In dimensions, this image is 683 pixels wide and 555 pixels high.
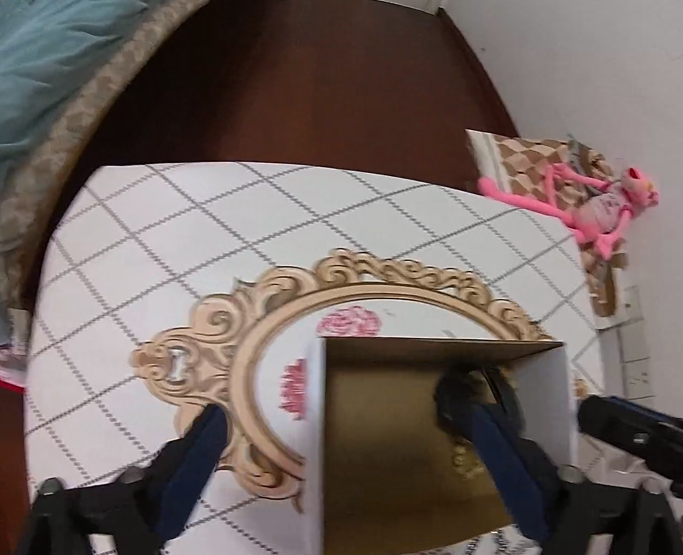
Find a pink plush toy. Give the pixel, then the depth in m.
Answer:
[609,207], 0.545 m

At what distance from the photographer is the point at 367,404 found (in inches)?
8.59

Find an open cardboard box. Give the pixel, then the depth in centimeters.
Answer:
[389,464], 20.4 centimeters

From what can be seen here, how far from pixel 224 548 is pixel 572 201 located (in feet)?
3.062

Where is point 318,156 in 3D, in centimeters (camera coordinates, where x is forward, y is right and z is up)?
(87.7, -6.5, 33.9)

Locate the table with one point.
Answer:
[186, 228]

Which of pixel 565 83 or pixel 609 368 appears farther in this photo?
pixel 565 83

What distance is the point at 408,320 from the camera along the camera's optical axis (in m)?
0.251

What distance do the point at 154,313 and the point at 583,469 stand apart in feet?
1.381

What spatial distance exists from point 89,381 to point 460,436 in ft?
0.952

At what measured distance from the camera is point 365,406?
0.217 m

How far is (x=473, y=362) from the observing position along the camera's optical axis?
0.229 metres

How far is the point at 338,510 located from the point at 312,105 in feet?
3.488

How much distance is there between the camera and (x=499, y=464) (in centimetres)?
8.1

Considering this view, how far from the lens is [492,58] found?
1.119 m

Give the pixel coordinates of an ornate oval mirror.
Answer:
(250,346)

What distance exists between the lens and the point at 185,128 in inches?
33.18

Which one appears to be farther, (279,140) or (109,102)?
(279,140)

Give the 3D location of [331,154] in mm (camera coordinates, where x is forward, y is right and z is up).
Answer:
(887, -28, 349)

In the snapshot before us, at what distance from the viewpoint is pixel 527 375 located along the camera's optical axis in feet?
0.728

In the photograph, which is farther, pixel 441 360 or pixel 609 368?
pixel 609 368
